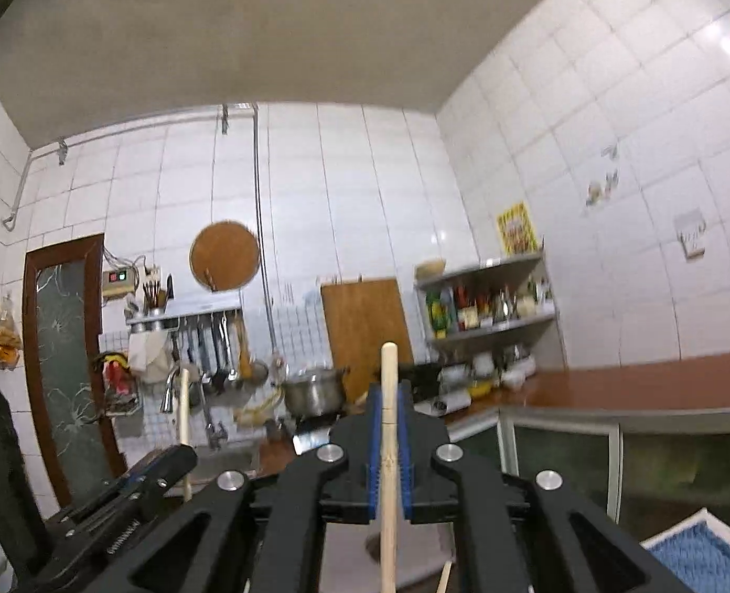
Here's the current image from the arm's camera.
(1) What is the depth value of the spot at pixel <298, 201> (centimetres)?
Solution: 171.6 cm
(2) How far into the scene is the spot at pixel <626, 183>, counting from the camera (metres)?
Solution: 1.001 m
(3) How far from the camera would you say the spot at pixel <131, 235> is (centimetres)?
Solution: 136.7 cm
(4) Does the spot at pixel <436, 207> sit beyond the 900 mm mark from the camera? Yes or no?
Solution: yes
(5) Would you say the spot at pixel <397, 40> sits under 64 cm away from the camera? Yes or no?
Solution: no
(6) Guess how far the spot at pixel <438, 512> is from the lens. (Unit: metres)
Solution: 0.060 m
